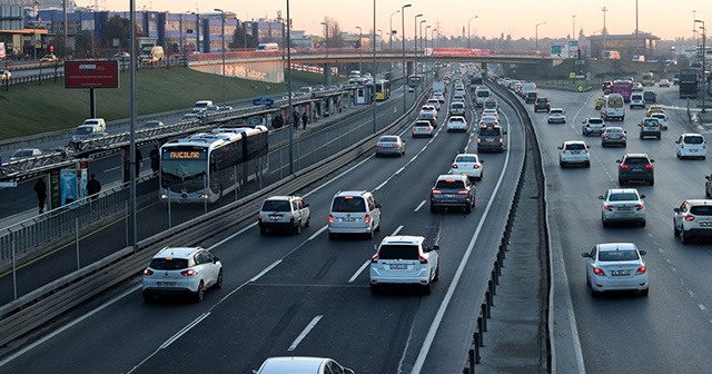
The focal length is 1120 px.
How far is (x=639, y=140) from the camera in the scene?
78750mm

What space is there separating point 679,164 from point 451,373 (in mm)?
45073

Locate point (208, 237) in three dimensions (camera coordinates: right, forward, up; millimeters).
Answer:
(-4995, 37844, -1715)

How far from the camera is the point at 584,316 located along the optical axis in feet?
80.3

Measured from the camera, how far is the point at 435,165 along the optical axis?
6384 cm

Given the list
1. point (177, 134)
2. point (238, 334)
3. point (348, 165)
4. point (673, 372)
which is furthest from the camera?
point (348, 165)

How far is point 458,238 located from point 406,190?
14530mm

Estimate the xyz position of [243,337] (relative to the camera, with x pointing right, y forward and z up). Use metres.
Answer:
(-2.35, 23.20, -3.13)

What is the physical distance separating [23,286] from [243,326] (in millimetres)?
5127

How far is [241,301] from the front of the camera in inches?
1073

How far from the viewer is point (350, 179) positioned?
56969 millimetres

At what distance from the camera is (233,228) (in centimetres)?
4053

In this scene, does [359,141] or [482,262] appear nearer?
[482,262]

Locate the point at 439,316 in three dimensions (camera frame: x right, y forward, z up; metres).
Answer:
(1.88, 25.06, -2.91)

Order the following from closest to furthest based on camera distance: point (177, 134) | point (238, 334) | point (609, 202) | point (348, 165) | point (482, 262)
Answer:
point (238, 334)
point (482, 262)
point (609, 202)
point (177, 134)
point (348, 165)

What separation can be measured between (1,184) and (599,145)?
48.7 meters

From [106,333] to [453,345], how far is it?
7.52 meters

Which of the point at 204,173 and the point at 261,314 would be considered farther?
the point at 204,173

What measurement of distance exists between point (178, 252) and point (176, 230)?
8.07 m

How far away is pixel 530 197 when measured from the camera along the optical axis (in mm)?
47594

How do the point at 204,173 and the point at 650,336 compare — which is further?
the point at 204,173

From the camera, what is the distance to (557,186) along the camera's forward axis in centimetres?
5275

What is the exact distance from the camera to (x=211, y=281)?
2814 centimetres
